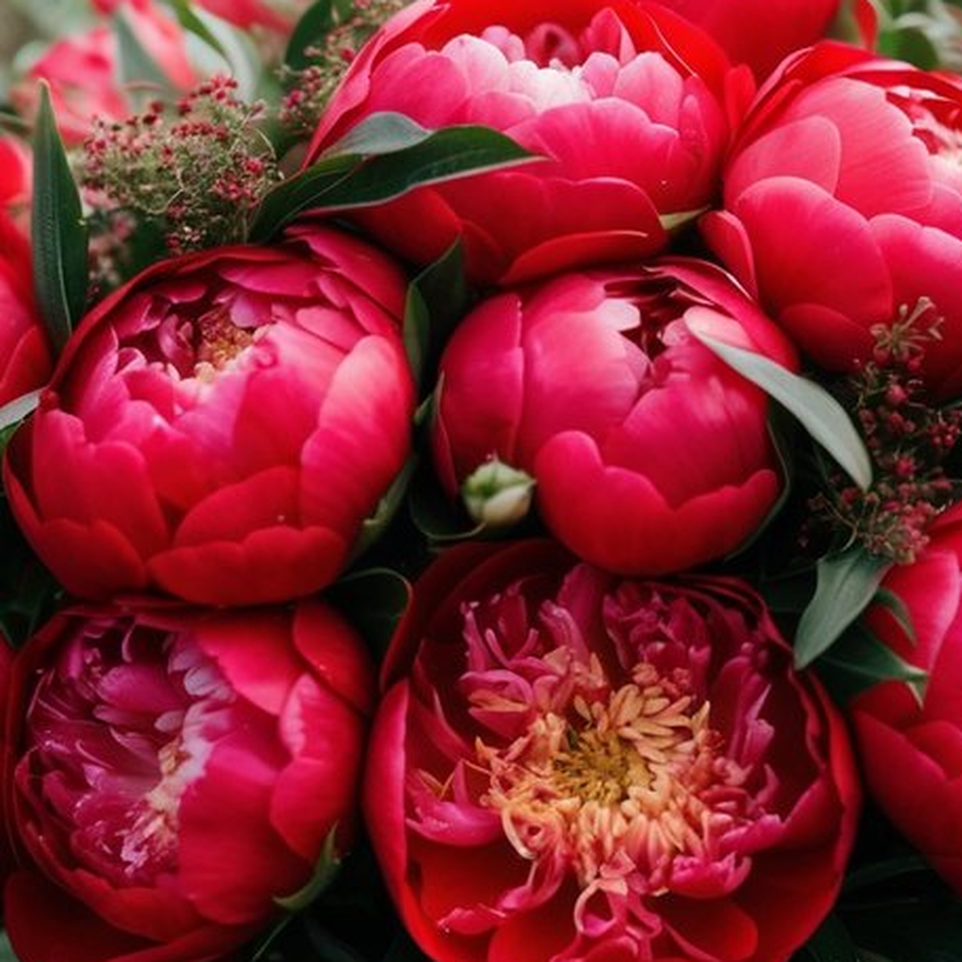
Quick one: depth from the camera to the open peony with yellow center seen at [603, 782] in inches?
approximately 26.6 inches
